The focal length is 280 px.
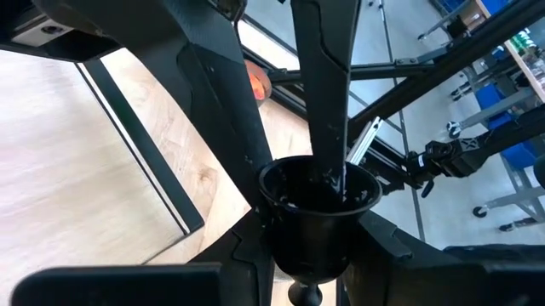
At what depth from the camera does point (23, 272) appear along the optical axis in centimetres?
13.5

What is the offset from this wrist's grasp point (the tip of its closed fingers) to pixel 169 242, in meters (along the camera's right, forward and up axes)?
(-0.078, 0.068, -0.037)

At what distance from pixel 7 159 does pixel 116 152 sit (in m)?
0.053

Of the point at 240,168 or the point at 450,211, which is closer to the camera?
the point at 240,168

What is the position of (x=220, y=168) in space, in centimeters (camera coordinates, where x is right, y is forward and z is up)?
(-7.8, 39.9, -1.9)

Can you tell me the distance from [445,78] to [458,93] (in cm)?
402.0

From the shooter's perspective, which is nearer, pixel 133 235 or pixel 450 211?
pixel 133 235

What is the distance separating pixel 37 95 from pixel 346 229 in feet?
0.669

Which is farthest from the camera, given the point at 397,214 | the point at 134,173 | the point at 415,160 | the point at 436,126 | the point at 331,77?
the point at 436,126

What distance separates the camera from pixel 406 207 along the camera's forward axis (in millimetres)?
2174

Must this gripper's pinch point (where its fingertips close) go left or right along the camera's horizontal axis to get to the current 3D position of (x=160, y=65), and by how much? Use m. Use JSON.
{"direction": "left", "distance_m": 0.039}

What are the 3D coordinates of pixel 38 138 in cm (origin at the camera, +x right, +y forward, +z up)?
(-14.1, 16.3, 1.0)

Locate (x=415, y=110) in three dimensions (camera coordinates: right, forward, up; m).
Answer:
(1.615, 3.133, 0.514)

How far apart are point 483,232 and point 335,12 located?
3439 millimetres

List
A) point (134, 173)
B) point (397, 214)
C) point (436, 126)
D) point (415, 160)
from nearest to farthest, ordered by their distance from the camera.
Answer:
point (134, 173)
point (415, 160)
point (397, 214)
point (436, 126)

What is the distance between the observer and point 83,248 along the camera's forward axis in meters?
0.152

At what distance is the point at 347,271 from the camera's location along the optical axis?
8.4 cm

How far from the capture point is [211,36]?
0.216 feet

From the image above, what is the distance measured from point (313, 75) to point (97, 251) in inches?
6.22

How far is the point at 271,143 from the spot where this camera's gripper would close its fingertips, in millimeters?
372

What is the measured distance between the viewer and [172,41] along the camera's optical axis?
0.065m

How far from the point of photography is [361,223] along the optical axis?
0.252 ft

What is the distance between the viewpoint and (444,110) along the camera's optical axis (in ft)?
12.082

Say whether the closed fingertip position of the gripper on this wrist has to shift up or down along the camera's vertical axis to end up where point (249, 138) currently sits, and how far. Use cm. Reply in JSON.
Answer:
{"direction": "up", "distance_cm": 2.4}

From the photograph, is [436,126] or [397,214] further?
[436,126]

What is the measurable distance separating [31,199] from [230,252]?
15.0cm

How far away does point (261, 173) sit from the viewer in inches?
3.15
